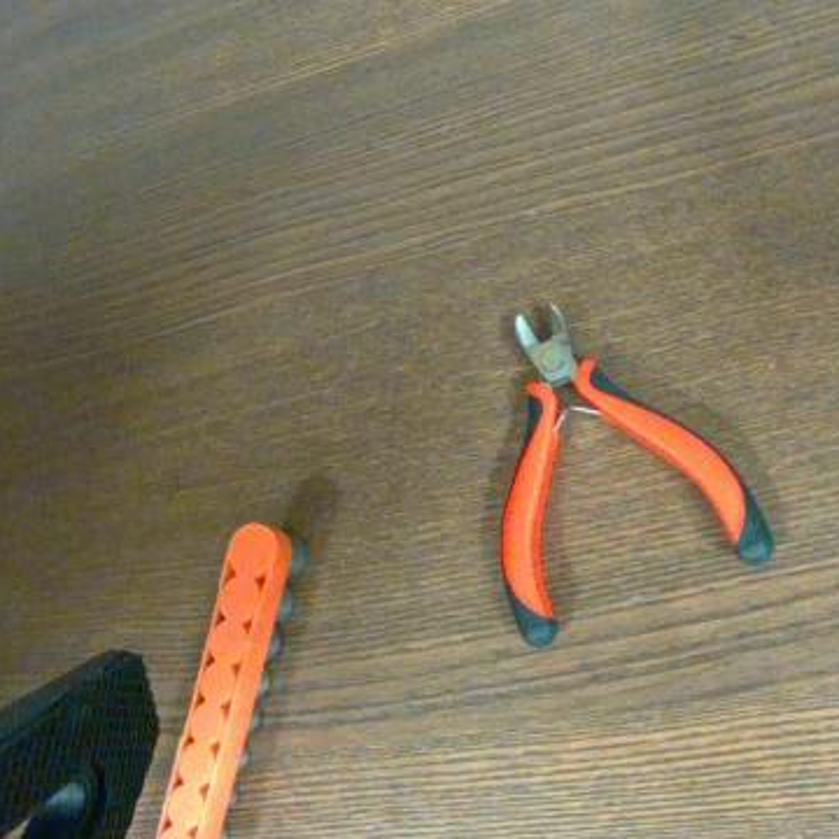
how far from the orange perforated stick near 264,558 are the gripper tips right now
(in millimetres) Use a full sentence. The distance separating the orange perforated stick near 264,558 from the fingertips is 177 mm.
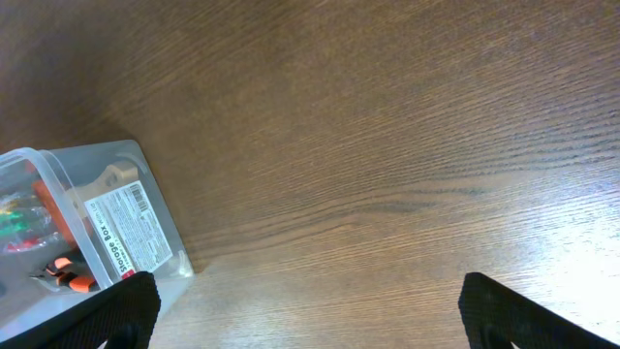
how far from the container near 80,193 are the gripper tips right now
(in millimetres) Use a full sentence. The distance separating the container near 80,193 from the fingertips is 229 mm.
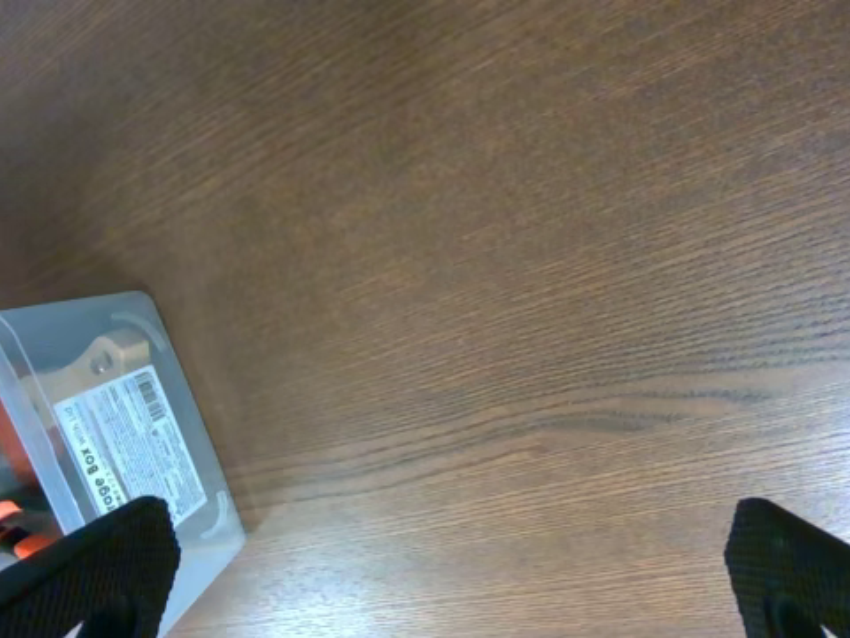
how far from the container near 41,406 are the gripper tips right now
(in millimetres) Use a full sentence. The distance separating the container near 41,406 from the fingertips is 228 mm.
